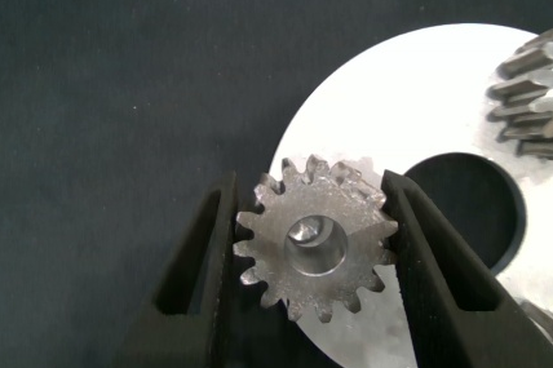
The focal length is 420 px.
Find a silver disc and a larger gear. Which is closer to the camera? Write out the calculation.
Silver disc: at (397, 109), depth ≈ 15.3 cm
Larger gear: at (302, 260), depth ≈ 11.0 cm
Comparison: 11.0 < 15.3
Closer to the camera: larger gear
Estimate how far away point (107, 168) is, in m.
0.174
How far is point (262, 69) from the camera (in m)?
0.161
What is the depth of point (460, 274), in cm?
8.8
